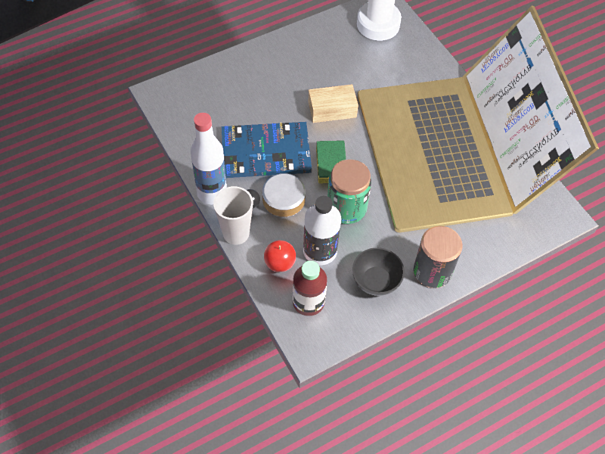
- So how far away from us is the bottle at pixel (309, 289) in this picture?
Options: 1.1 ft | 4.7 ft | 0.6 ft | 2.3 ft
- 4.7 ft
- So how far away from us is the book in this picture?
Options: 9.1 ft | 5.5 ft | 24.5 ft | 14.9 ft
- 5.5 ft
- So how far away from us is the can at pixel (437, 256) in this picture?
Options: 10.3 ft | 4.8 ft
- 4.8 ft
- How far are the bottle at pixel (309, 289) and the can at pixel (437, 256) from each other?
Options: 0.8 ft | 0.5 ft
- 0.8 ft
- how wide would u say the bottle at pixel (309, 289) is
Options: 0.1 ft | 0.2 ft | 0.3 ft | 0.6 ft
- 0.2 ft
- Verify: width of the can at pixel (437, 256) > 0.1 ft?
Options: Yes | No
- Yes
